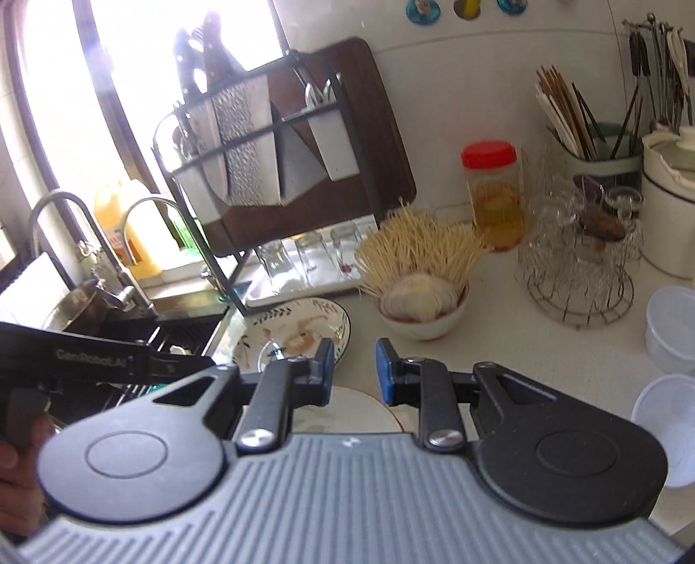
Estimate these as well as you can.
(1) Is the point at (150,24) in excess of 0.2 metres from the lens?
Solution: Yes
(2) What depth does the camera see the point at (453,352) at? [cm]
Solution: 37.2 centimetres
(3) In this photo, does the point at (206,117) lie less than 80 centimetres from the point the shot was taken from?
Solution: Yes
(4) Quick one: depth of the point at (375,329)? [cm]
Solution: 44.8 centimetres
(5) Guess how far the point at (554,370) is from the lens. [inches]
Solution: 11.7 inches
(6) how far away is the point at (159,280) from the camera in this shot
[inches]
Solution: 31.9 inches
